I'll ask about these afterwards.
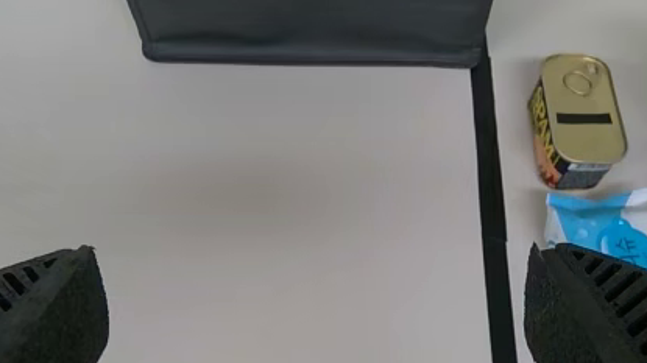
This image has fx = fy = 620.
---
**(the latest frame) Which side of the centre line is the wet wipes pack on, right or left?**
right

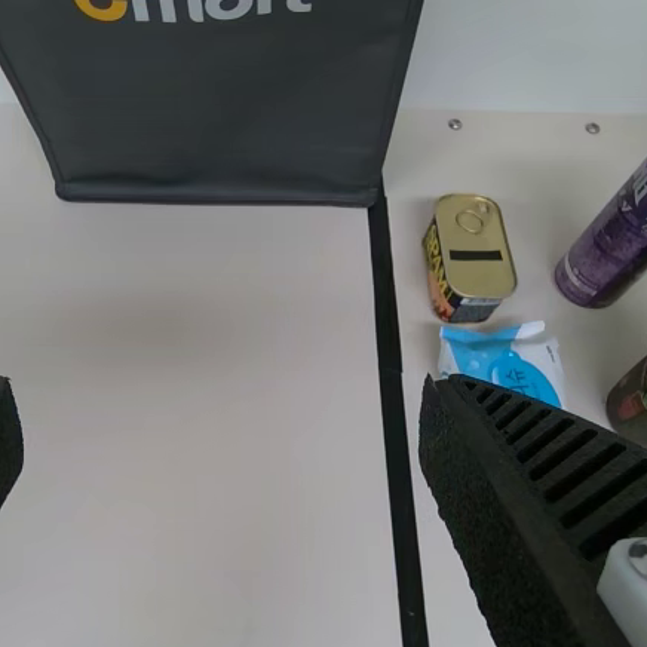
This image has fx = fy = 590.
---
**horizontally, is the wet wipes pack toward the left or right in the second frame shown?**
right

